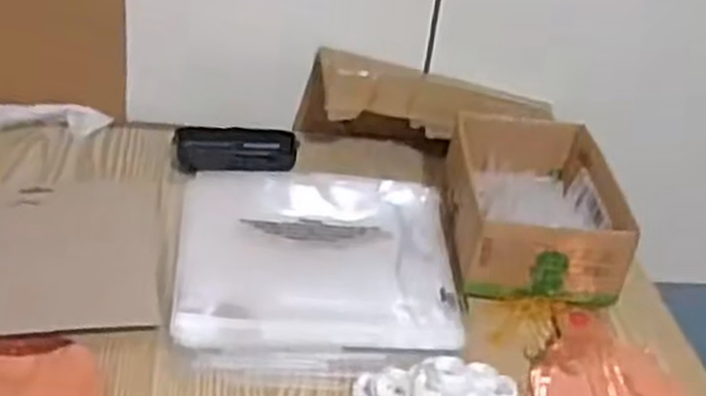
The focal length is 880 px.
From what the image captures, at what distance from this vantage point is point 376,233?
2.432ft

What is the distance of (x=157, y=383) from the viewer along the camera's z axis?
22.81 inches

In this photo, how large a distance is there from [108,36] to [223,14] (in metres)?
0.11

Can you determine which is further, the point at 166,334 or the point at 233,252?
the point at 233,252

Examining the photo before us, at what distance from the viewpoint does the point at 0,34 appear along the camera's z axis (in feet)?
2.70

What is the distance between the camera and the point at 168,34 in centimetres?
82.6

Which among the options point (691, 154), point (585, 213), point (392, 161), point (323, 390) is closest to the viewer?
point (323, 390)

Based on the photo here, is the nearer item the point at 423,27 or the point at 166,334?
the point at 166,334

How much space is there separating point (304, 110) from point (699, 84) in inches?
18.28

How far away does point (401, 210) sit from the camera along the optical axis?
0.76 metres

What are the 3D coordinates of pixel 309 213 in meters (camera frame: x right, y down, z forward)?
(-0.038, 0.013, 0.773)

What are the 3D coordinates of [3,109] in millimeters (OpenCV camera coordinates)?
(-329, -83, 835)

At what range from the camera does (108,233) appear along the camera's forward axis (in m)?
0.69

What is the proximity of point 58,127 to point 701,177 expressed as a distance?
71.5 centimetres

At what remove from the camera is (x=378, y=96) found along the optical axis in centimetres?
83.8

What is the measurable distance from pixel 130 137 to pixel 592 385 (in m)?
0.48

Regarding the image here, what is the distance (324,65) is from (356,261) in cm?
21.8

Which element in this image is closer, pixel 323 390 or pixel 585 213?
pixel 323 390

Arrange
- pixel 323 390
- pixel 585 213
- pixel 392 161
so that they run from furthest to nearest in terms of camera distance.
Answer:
pixel 392 161, pixel 585 213, pixel 323 390

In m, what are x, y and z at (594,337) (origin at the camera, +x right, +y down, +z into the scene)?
(0.183, 0.106, 0.670)

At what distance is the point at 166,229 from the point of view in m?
0.70

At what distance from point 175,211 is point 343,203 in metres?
0.15

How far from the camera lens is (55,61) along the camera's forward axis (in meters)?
0.84
